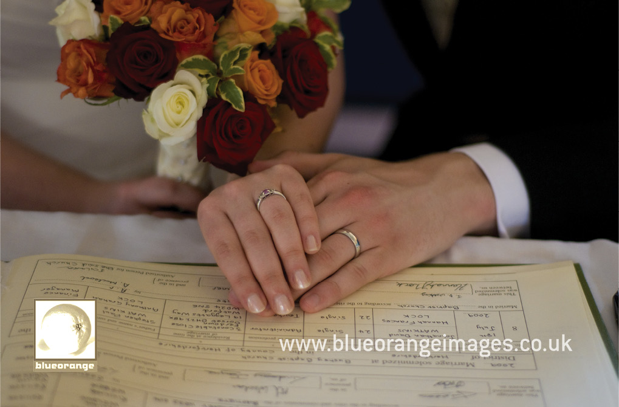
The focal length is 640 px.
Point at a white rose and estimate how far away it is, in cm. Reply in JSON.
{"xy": [175, 108], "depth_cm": 44.2}
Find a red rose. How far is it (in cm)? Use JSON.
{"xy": [300, 71], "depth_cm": 47.2}
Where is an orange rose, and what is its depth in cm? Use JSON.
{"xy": [85, 69], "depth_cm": 44.3}
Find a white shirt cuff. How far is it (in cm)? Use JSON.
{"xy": [502, 189], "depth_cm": 55.3}
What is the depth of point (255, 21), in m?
0.45
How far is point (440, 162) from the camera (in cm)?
56.3
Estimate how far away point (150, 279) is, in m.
0.46
